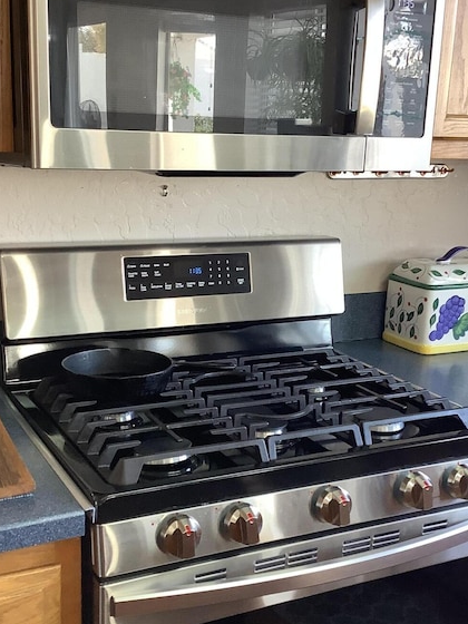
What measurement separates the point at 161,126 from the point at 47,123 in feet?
0.58

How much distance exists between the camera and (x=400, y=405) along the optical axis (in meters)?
1.45

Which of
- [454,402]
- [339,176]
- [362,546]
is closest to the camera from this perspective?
[362,546]

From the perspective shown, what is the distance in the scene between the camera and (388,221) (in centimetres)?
200

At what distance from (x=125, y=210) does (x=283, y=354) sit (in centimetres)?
44

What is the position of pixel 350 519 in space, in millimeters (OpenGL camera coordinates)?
(175, -312, -1248)

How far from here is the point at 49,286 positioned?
157 cm

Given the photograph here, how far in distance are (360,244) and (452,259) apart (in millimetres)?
231

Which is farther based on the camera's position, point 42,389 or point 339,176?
point 339,176

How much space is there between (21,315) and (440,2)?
0.94m

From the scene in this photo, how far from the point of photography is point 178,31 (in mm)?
1287

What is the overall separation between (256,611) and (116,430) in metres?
0.34

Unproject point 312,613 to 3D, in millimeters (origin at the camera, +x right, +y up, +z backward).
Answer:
(119, -457, -1255)

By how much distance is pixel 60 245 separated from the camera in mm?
1590

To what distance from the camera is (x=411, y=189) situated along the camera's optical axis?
201 cm

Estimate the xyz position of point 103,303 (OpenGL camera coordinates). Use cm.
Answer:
(-25, 2, -161)

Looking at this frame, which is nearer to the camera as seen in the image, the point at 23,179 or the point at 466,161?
the point at 23,179

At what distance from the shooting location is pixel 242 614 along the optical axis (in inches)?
46.7

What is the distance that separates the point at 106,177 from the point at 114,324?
29 centimetres

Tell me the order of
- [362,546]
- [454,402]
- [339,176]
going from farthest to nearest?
[339,176] > [454,402] > [362,546]

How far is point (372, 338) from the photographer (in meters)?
2.01

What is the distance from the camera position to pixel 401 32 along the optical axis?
1458 millimetres

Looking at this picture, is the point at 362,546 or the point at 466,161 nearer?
the point at 362,546
